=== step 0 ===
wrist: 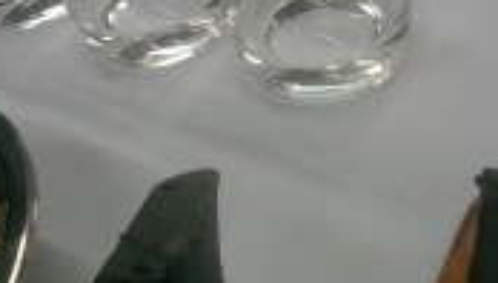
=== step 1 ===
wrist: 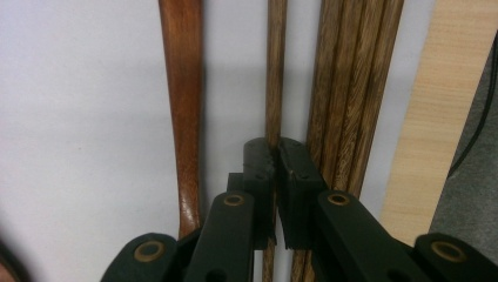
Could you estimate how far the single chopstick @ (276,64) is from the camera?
9.6 cm
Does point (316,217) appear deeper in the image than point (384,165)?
No
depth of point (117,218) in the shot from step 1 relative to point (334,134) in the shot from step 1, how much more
2.1 cm
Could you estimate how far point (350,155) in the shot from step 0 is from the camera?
20.0 cm
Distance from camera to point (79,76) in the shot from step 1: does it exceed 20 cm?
No
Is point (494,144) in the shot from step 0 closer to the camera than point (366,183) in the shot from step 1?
No
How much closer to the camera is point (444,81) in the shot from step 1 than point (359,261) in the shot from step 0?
5.9 cm
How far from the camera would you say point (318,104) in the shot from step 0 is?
21.8 cm
